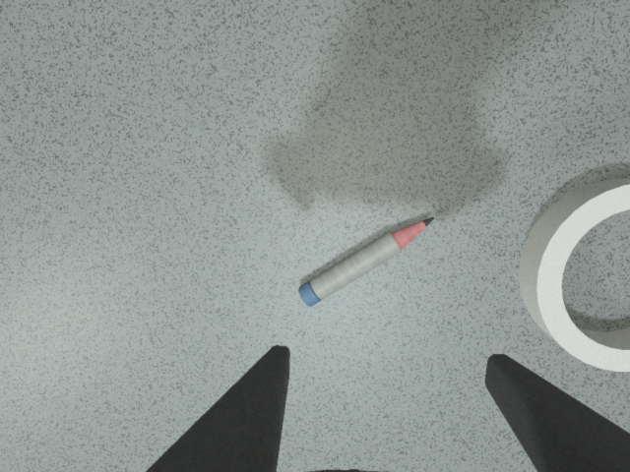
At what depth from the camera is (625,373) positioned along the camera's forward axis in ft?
0.851

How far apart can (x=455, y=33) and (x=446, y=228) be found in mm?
103

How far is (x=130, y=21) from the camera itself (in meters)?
0.237

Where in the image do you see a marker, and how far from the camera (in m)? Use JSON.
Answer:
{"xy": [359, 263], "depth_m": 0.242}

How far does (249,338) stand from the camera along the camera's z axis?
0.269m

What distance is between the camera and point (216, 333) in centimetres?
27.0

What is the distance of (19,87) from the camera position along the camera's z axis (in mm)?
247

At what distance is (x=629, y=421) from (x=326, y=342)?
0.617 ft

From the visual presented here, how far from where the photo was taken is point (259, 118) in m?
0.243

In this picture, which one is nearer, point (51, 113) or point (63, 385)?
point (51, 113)

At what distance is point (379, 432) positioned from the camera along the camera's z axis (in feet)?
0.906

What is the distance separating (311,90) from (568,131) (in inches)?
5.47

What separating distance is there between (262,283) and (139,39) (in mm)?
151

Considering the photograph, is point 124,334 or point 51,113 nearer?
point 51,113

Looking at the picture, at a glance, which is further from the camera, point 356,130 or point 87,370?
point 87,370

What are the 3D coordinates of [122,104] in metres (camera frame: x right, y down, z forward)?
(-0.107, -0.073, 0.246)

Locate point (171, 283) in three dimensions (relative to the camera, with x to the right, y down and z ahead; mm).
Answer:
(-86, 29, 265)

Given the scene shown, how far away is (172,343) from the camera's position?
273 mm
